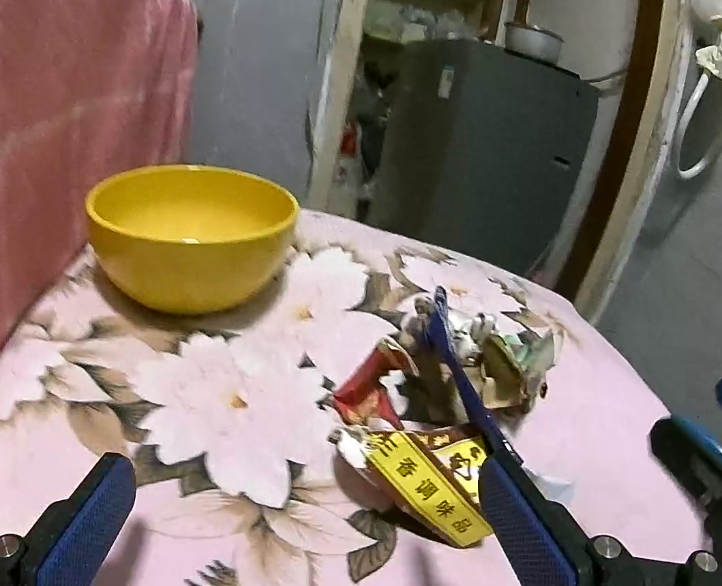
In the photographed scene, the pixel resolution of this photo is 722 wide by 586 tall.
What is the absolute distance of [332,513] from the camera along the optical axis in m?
0.146

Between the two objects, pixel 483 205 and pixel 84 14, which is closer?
pixel 84 14

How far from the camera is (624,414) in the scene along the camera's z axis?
24.6cm

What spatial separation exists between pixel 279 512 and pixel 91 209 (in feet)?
0.631

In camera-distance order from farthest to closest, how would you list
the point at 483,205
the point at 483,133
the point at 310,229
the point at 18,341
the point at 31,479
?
the point at 483,205, the point at 483,133, the point at 310,229, the point at 18,341, the point at 31,479

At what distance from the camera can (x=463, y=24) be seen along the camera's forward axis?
66.41 inches

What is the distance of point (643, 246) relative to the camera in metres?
0.848

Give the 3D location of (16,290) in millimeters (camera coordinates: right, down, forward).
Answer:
(-193, -7, 179)

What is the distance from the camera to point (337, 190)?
5.233ft

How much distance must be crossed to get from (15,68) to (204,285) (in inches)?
6.29

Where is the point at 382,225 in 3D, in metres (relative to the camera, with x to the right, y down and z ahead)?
(0.080, -0.241, 1.477)

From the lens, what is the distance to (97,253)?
205 millimetres

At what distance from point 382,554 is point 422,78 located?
4.309 feet

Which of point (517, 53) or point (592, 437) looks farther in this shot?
point (517, 53)

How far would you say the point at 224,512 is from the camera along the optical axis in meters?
0.134

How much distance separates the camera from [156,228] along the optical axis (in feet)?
0.933

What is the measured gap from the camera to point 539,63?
0.971 metres

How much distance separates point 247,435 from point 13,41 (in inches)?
8.87

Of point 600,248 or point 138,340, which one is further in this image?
point 600,248

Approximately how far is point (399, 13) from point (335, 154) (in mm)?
1481

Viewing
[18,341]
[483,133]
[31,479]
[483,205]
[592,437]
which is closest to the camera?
[31,479]

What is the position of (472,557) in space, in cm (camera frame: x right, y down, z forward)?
(4.9, 10.4, 14.0)

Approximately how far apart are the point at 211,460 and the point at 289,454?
0.034 m
